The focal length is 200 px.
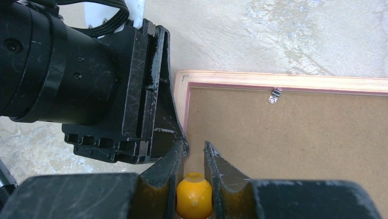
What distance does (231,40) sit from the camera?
24.7 cm

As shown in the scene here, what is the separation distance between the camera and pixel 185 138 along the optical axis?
200 millimetres

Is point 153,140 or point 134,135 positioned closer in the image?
point 134,135

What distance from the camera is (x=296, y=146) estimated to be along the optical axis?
7.89 inches

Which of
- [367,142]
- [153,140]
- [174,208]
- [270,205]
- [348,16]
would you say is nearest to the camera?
[270,205]

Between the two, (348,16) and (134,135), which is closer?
(134,135)

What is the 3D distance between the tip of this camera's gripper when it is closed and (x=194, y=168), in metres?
0.066

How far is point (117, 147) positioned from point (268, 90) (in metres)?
0.164

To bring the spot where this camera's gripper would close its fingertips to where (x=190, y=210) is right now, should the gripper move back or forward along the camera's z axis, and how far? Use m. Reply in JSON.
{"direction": "back", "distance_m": 0.063}

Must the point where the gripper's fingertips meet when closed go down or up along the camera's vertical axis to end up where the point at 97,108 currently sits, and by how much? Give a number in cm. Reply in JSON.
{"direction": "up", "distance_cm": 2.9}

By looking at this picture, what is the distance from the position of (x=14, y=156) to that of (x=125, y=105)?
224 mm

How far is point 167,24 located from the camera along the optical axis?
0.263m

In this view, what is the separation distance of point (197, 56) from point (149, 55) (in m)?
0.116

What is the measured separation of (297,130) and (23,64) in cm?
21.8

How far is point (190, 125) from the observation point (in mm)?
217

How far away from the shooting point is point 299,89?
0.686 ft

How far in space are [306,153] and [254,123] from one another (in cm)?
5.9

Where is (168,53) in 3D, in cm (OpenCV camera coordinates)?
(-2.2, -4.6, 15.3)

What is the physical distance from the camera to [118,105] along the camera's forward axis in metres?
0.122

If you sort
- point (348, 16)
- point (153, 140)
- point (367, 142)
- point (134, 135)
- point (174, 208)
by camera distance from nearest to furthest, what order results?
1. point (174, 208)
2. point (134, 135)
3. point (153, 140)
4. point (367, 142)
5. point (348, 16)

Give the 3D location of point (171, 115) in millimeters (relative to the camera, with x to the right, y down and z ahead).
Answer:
(-23, 3, 177)

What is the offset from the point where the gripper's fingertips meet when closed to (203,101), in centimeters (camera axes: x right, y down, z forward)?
(0.8, -3.8, 7.3)

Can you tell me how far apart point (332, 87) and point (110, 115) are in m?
0.211

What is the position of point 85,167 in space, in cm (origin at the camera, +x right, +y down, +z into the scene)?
(-13.1, 6.4, 22.8)

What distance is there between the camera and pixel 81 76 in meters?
0.105

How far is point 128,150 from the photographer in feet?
0.415
